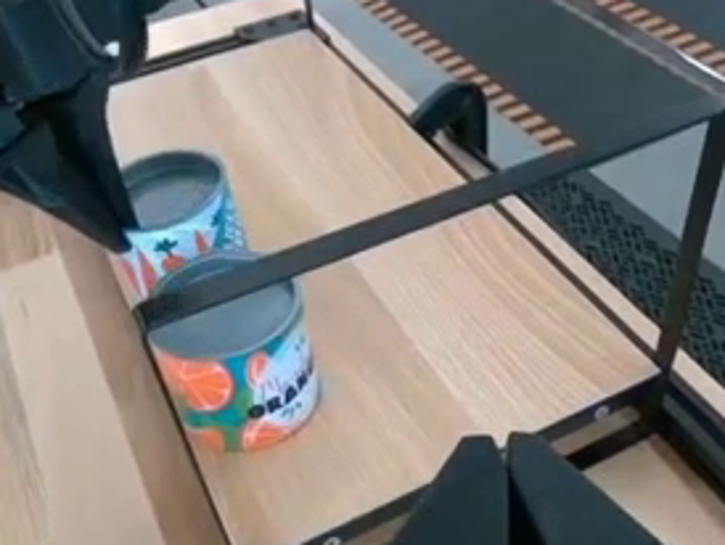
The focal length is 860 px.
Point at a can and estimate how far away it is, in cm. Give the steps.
Location: (178, 183)
Endpoints: (127, 233), (231, 200)
Span in pixels = sqrt((231 - 127)**2 + (233 - 200)**2) = 109 px
Actual span ~ 4.8 cm
Distance from the camera = focal length * actual span / span in pixels = 860 * 4.8 / 109 = 37.9 cm
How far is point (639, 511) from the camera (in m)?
0.383
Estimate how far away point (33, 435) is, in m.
0.437
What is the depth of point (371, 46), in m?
2.584
